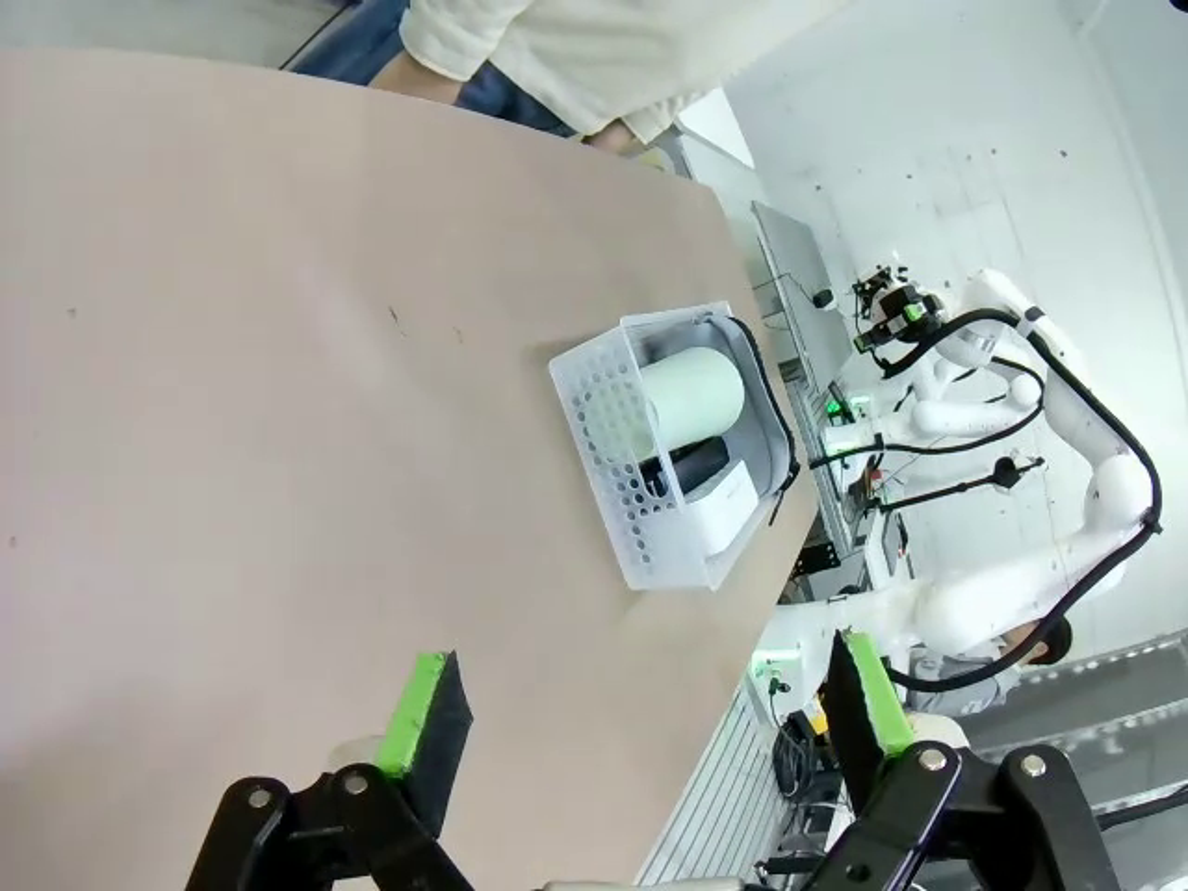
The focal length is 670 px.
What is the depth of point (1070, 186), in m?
2.504
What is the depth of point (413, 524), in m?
0.356
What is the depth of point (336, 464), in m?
0.322
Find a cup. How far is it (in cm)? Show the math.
Location: (691, 390)
Edges: (680, 352), (707, 437)
Size in pixels = √((707 - 680)² + (437 - 352)²) = 89 px
Physical size ≈ 7.6 cm
Distance from the camera = focal length × physical size / size in pixels = 670 × 7.6 / 89 = 57.2 cm
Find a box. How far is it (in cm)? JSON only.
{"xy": [730, 507], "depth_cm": 57.1}
